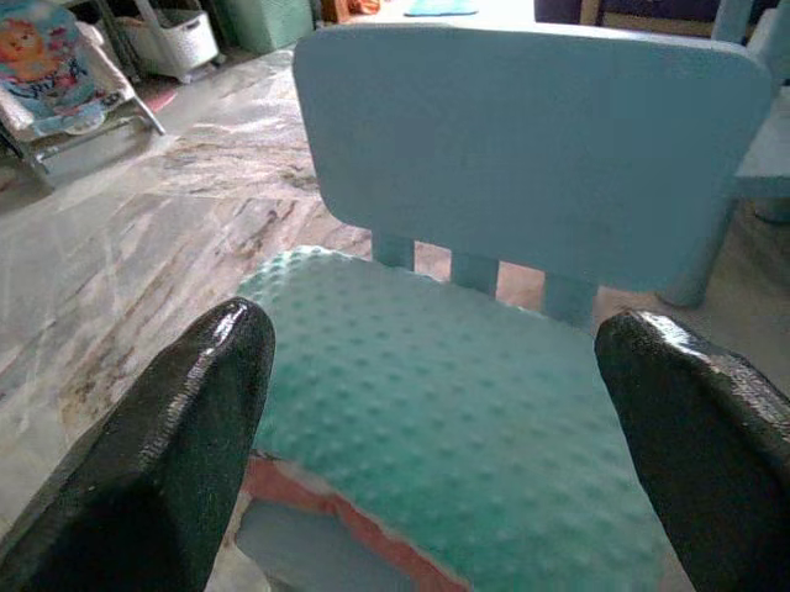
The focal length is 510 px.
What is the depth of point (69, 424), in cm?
100.7
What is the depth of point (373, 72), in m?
0.438
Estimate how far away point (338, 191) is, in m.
0.530
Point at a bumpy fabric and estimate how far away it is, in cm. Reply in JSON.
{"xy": [453, 410], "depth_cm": 35.4}
